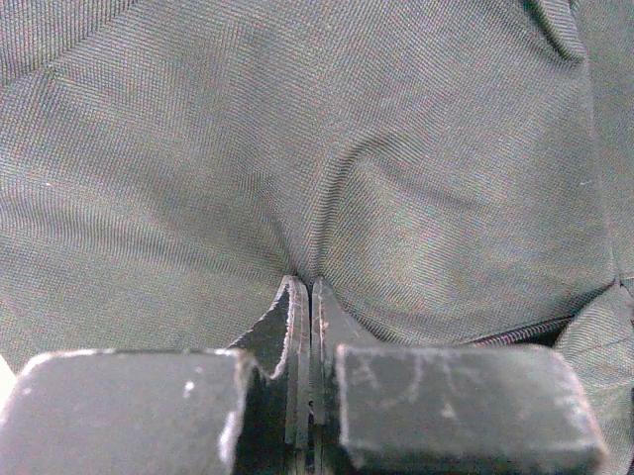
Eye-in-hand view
**Question:** What's the z-distance of the student bag located at (317, 148) from the camera? Roughly is fine.
**Answer:** ~128 millimetres

**Question:** Does point (552, 360) appear closer to the camera than point (565, 216) in this picture? Yes or no?
**Answer:** Yes

**Question:** If I'm looking through this camera, how far away is point (472, 228)? Roughly is fine.
**Answer:** ~142 millimetres

